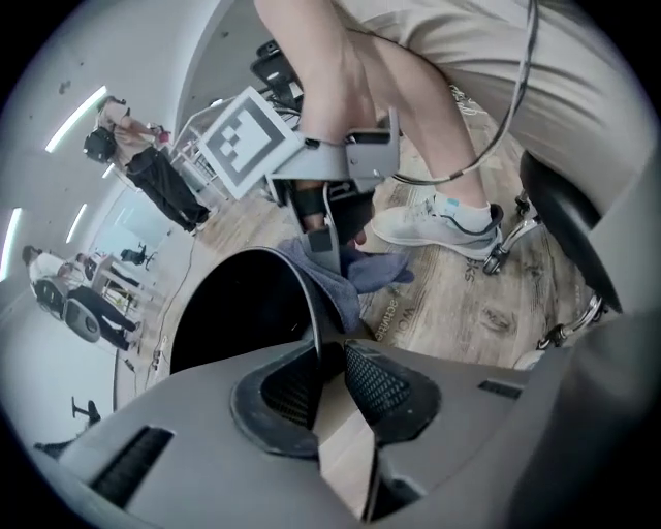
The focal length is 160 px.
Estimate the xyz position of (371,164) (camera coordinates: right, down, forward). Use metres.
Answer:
(0.034, -0.085, 0.117)

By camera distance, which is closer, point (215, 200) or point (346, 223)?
point (346, 223)

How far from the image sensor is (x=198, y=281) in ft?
2.459

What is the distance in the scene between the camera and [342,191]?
0.171 metres

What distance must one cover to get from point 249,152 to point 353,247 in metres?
0.143

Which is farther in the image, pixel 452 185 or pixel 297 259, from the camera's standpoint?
pixel 452 185

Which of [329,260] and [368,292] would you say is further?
[368,292]

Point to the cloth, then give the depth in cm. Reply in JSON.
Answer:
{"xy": [362, 274], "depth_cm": 16.5}

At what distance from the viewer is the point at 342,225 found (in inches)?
7.18

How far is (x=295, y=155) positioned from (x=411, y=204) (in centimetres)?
44.7

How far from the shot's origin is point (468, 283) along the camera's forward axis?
0.856ft

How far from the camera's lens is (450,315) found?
251mm

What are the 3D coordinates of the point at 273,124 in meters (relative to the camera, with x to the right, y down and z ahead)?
(-0.040, -0.097, 0.082)

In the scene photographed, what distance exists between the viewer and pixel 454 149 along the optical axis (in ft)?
0.526

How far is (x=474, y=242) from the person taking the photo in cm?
23.8

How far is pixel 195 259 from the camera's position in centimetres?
95.9

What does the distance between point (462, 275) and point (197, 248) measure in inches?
63.61

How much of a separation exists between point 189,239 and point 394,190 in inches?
79.14
